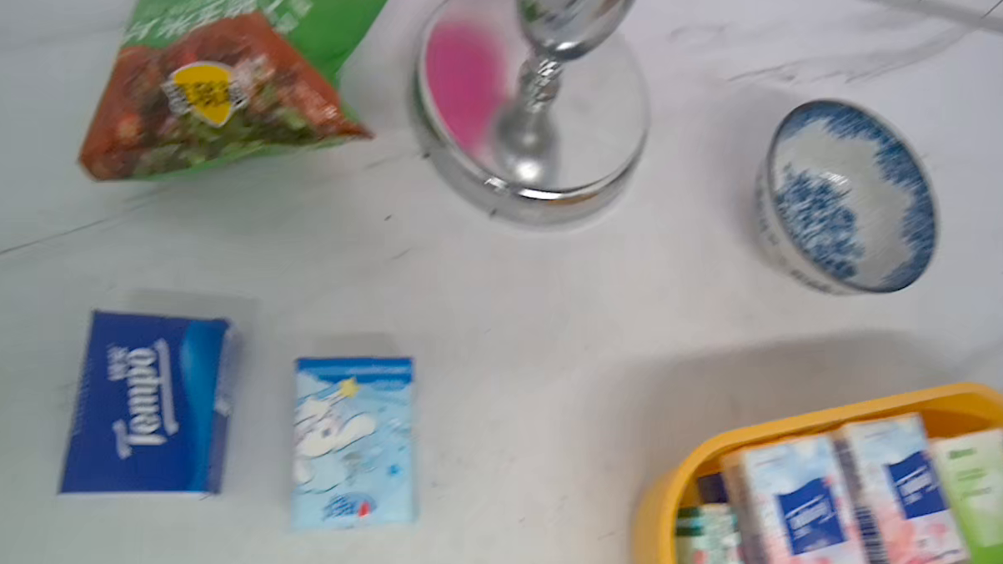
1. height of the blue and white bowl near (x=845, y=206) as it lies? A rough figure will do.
0.05 m
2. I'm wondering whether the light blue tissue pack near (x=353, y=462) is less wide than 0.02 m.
No
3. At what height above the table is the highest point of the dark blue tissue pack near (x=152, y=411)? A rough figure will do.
0.03 m
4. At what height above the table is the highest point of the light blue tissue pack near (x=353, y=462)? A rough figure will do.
0.03 m
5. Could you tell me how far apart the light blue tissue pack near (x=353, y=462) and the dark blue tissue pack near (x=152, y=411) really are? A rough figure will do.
0.08 m
